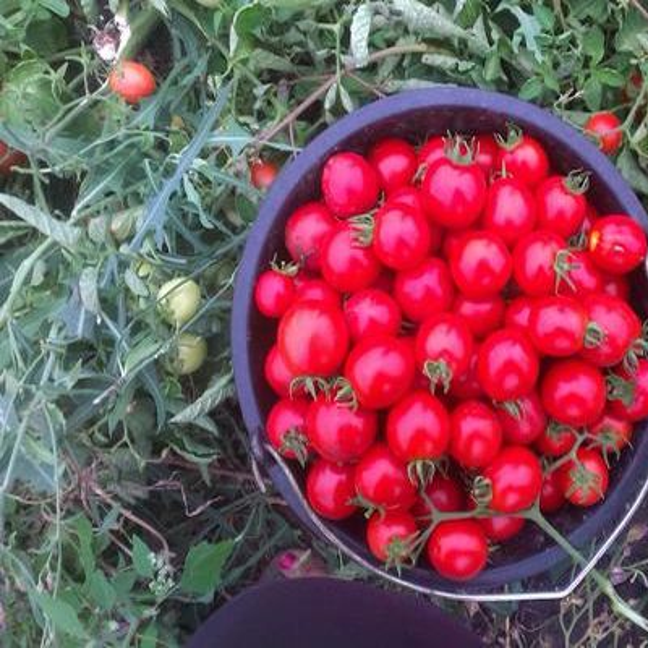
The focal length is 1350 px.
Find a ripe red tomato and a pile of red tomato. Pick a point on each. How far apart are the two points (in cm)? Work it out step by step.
Ripe red tomato: pixel (454, 188), depth ≈ 83.9 cm
Pile of red tomato: pixel (456, 344), depth ≈ 82.1 cm
Difference across the image ≈ 9.6 cm
Depth difference = 83.9 - 82.1 = 1.8 cm
Straight-line distance = √(difference across the image² + depth difference²) = √(9.6² + 1.8²) = 9.8 cm
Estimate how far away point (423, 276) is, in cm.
85.0
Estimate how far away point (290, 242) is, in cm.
88.3
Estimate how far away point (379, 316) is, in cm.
84.5
